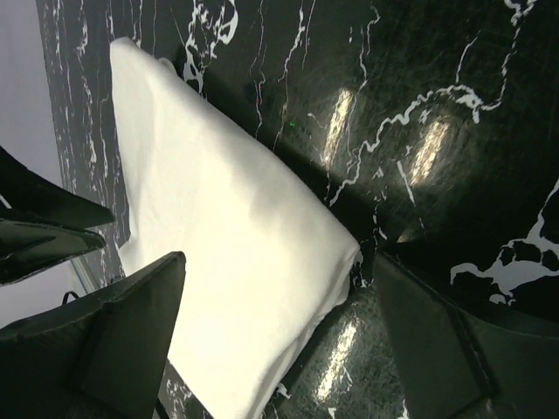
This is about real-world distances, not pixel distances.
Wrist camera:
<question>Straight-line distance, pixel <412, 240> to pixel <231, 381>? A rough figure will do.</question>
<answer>It's about 16 cm.</answer>
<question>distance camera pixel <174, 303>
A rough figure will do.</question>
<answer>Looks like 13 cm.</answer>
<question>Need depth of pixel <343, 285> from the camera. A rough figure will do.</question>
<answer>Its depth is about 16 cm.</answer>
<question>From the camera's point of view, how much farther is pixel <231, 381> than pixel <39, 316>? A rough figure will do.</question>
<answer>Close to 15 cm.</answer>
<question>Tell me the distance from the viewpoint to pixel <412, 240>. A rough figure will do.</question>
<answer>Somewhere near 14 cm.</answer>
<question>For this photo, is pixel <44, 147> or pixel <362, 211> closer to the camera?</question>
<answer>Pixel <362, 211> is nearer.</answer>
